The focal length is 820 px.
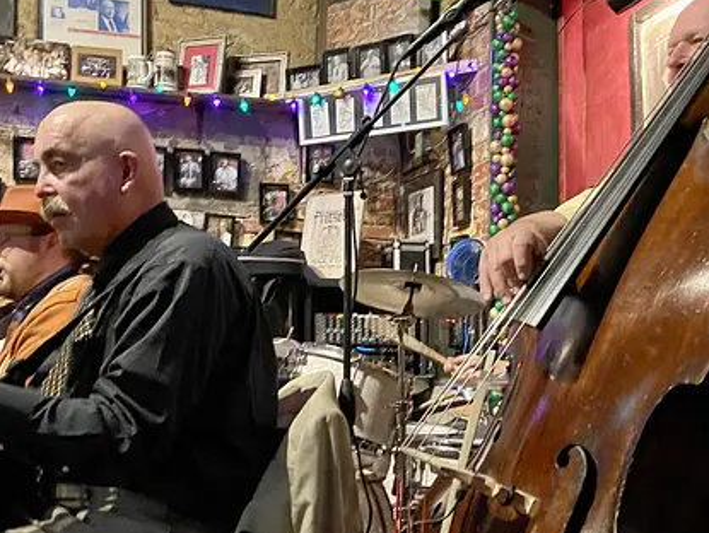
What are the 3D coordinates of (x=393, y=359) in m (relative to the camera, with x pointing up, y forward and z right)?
(-0.48, 4.19, 0.20)

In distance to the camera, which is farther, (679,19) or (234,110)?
(234,110)

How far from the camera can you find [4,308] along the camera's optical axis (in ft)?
8.84

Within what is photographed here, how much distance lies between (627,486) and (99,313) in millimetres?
899

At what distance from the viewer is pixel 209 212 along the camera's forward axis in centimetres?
541

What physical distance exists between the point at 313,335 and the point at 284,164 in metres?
1.67

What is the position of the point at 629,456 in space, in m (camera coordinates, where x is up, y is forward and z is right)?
(-0.22, 0.93, 0.32)

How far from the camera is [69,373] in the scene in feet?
4.54

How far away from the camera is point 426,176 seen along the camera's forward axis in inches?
199

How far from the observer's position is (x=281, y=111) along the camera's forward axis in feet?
18.2

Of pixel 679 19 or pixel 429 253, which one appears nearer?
pixel 679 19

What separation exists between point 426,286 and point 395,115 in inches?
90.0

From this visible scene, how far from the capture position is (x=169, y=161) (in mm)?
5351

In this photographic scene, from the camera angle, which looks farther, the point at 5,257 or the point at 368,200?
the point at 368,200

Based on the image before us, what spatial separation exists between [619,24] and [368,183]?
2.11 metres

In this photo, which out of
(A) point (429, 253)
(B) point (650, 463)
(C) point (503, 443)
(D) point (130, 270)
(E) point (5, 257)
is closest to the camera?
(B) point (650, 463)

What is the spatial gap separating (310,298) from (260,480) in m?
2.74

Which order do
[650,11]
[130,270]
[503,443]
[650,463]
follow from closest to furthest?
[650,463] → [503,443] → [130,270] → [650,11]

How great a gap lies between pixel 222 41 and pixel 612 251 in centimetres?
476

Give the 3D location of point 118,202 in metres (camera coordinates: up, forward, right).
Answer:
(0.12, 1.54, -0.44)

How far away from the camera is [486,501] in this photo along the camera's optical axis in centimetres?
113

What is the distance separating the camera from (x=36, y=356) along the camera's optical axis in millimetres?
1456

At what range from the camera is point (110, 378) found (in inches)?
48.4
